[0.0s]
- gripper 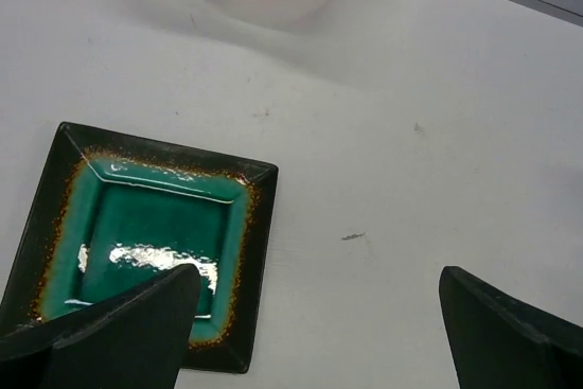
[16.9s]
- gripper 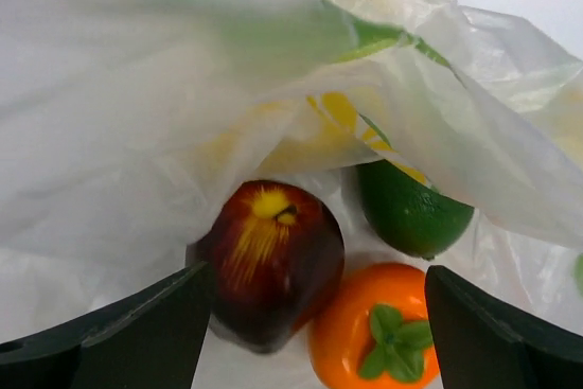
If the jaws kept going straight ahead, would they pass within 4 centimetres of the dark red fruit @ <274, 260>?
Yes
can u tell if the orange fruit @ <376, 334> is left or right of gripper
Right
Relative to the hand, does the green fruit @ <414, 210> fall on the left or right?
Right
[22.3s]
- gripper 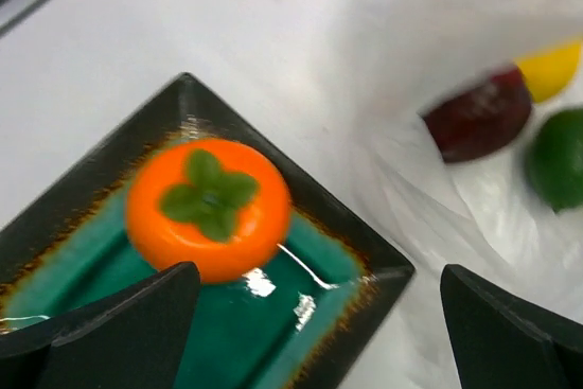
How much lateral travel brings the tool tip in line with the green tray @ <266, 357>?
3.8 centimetres to the left
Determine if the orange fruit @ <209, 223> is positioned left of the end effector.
Yes
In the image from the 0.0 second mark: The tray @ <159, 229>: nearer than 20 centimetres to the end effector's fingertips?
No
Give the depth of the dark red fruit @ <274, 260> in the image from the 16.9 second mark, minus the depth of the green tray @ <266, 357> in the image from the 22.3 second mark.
-9.4 centimetres
